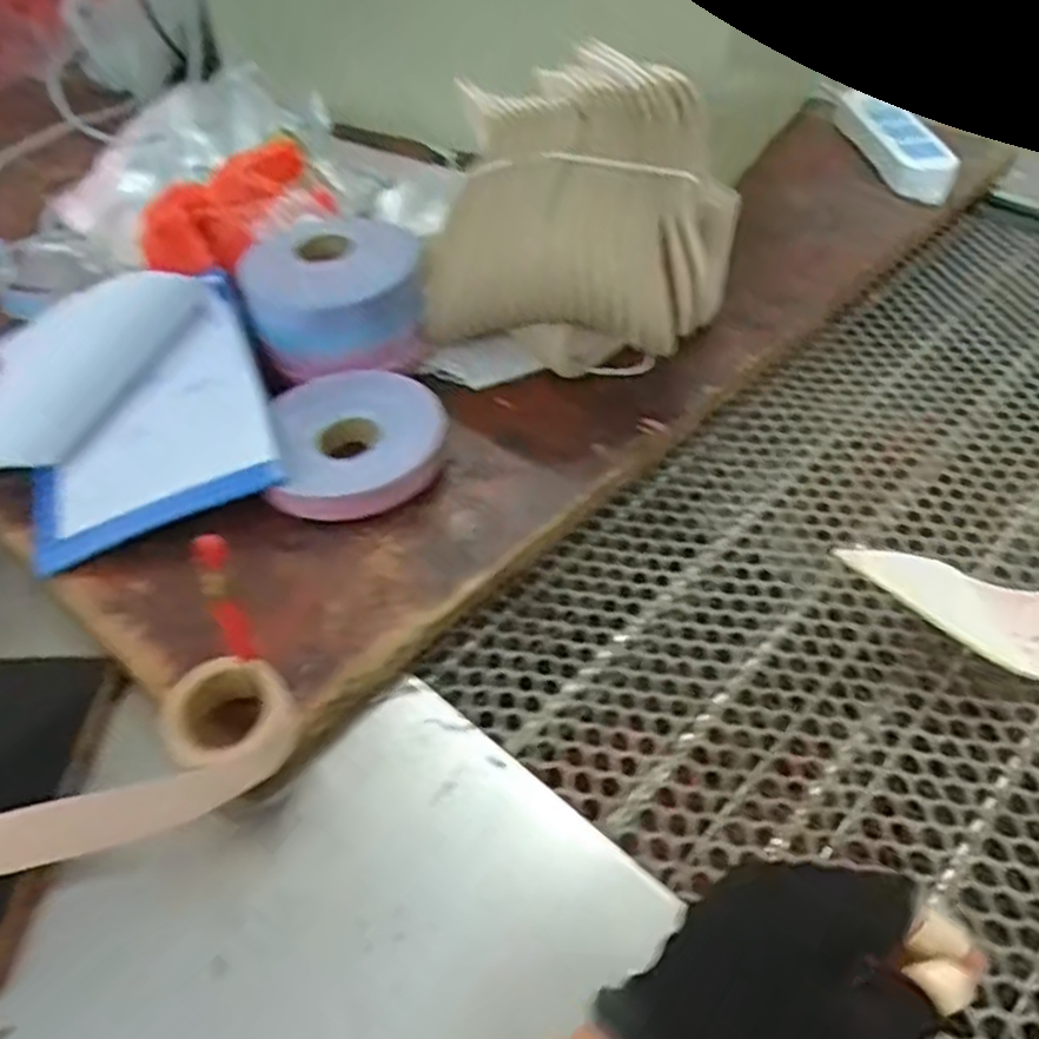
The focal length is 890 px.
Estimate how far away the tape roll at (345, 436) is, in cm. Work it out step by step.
Edge pixels: (274, 429), (447, 429)
True size: about 10.5 cm
Size in pixels = 447 - 274 = 173 px
Depth = focal length * true size / size in pixels = 890 * 10.5 / 173 = 54.0 cm
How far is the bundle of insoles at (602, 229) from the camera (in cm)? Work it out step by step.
Edge pixels: (582, 45), (582, 376)
True size: about 22.3 cm
Size in pixels = 376 - 45 = 331 px
Depth = focal length * true size / size in pixels = 890 * 22.3 / 331 = 60.0 cm
